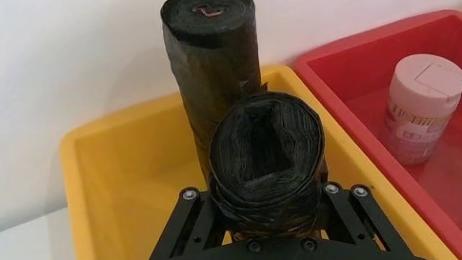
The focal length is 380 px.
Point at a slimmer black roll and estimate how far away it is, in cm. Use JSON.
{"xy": [208, 20], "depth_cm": 18.3}
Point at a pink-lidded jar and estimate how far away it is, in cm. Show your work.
Position in the image: (428, 83)
Edge pixels: (389, 99), (448, 119)
Size in pixels = sqrt((448 - 389)^2 + (119 - 99)^2) = 62 px
Physical size ≈ 4.6 cm
Distance = focal length * physical size / size in pixels = 380 * 4.6 / 62 = 28.2 cm
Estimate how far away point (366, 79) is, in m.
0.358
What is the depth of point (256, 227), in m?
0.138
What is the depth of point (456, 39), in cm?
36.3
